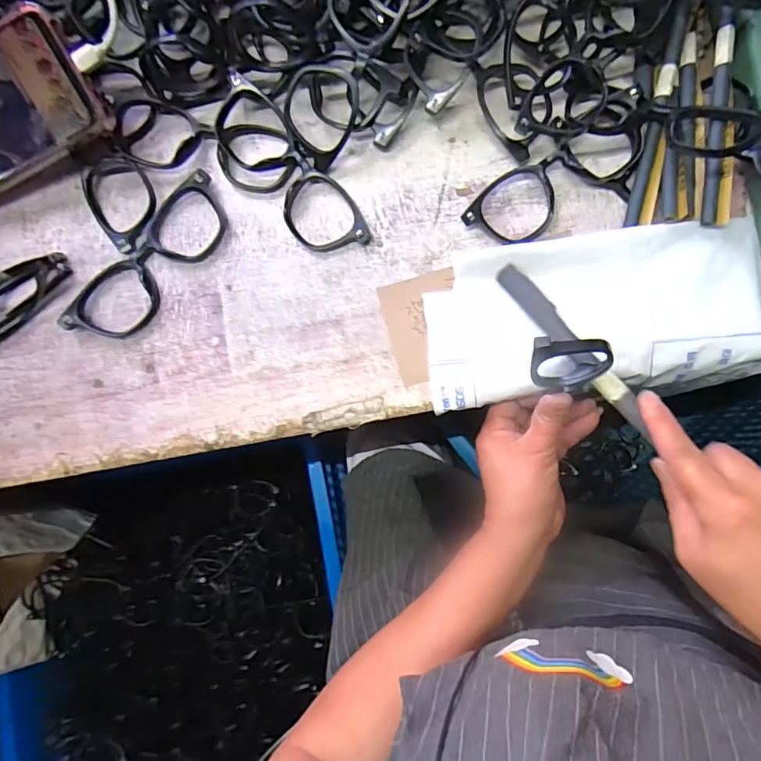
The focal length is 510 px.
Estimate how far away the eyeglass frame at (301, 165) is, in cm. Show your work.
Opposite edges: (317, 65), (317, 252)
Real size: about 12.9 cm
Size in pixels = 252 - 65 = 187 px
Distance = focal length * real size / size in pixels = 510 * 12.9 / 187 = 35.2 cm
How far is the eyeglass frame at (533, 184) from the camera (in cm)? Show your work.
Opposite edges: (460, 219), (643, 140)
Real size: about 13.7 cm
Size in pixels = sqrt((643 - 460)^2 + (219 - 140)^2) = 199 px
Distance = focal length * real size / size in pixels = 510 * 13.7 / 199 = 35.1 cm
